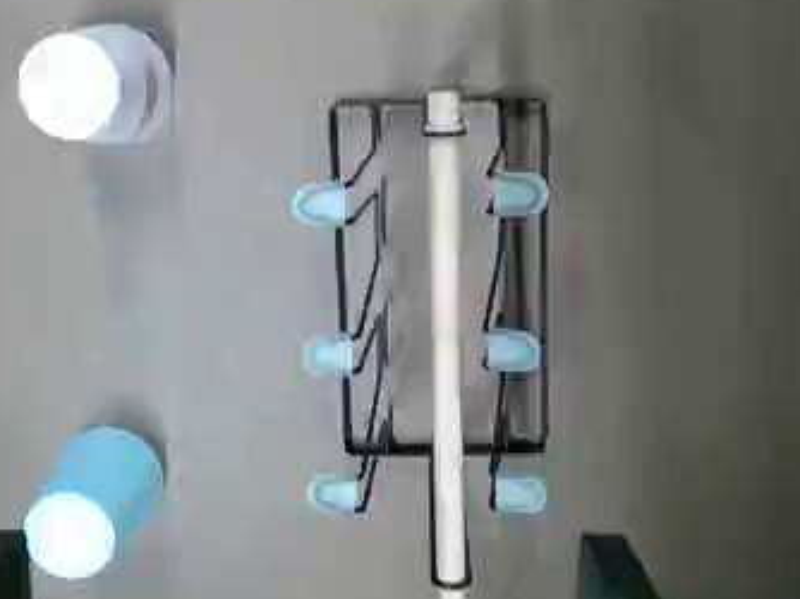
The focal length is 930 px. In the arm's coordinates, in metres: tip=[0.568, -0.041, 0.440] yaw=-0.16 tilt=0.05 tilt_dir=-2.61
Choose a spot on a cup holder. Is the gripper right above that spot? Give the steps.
Cup holder: pixel (437, 315)
Going straight down, the gripper lands at: (381, 218)
Offset right in the picture: about 0.029 m
Offset up in the picture: about -0.022 m
Picture right, in the arm's axes = (cos(yaw), sin(yaw)) = (cos(-0.16), sin(-0.16)) = (0.987, -0.159)
Picture up, in the arm's axes = (-sin(yaw), cos(yaw)) = (0.159, 0.987)
Move = offset right * picture right + offset up * picture up = 0.029 * (0.987, -0.159) + (-0.022) * (0.159, 0.987) = (0.025, -0.026) m
Goal = tip + move = (0.568, -0.041) + (0.025, -0.026) = (0.593, -0.067) m
Length of the move = sqrt(0.025^2 + (-0.026)^2) = 0.036 m
Lined up (within 0.02 m)? 0.036 >= 0.02, so no
